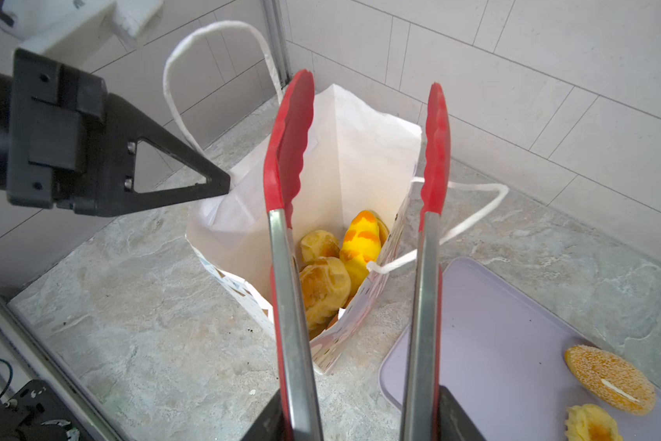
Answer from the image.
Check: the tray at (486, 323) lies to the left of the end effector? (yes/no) No
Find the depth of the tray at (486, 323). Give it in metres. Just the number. 0.435
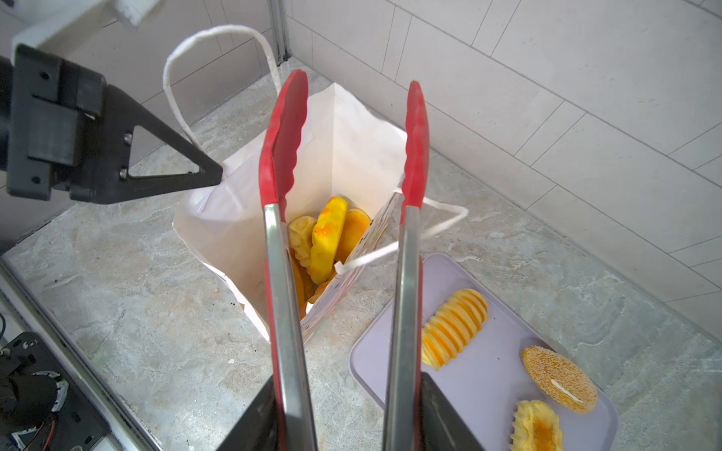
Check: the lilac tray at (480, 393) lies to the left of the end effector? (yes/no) No
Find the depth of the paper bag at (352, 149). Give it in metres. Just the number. 0.307
